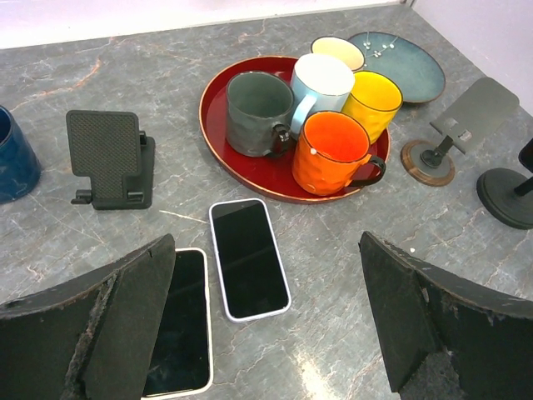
**As the camera sees it, on which side, right or left, is the orange cup at (334, 142) free to be touched without a sideways swipe also catching the blue cup at (19, 162)?**
Right.

**Sweeping across the image from its right edge, which of the orange cup at (334, 142) or the blue cup at (19, 162) would the gripper draw level with first?**
The orange cup.

